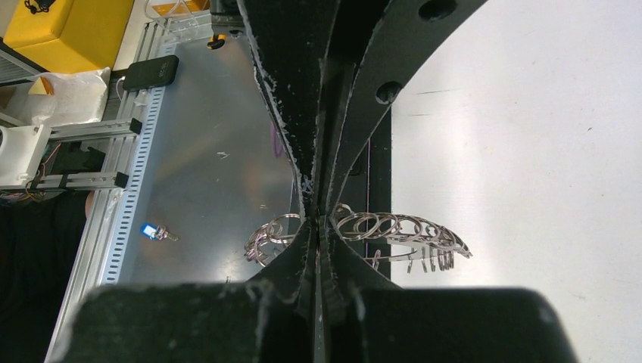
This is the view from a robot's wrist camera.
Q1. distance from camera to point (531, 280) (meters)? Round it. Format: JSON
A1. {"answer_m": 0.41}

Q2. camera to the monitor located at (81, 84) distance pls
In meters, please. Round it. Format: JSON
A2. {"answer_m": null}

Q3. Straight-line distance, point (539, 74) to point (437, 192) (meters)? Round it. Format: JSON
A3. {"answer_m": 0.24}

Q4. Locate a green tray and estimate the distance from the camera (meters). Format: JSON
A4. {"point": null, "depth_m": null}

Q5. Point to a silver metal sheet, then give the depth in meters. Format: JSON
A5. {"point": [204, 174], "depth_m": 0.62}

